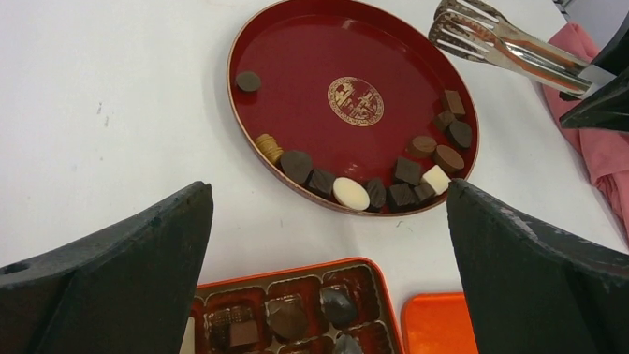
Is the chocolate at [296, 162] the wrong answer to 'which is more to the left in this image, the chocolate at [296, 162] or the orange lid at [436, 318]?' no
Viewed upside down, would the chocolate at [296, 162] look higher in the photo than the orange lid at [436, 318]? no
To tow the orange lid at [436, 318] closer to the centre of the photo, which side of it should the rope be tied to, right or left? left
Reading the image from its top edge downward, does the chocolate at [296, 162] come before the orange lid at [436, 318]? yes
